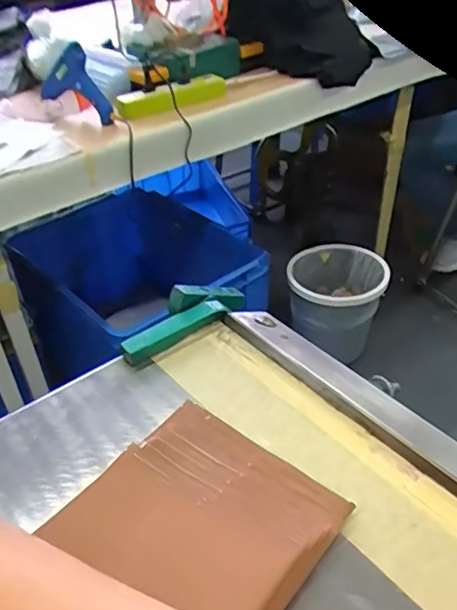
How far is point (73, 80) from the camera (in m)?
1.056
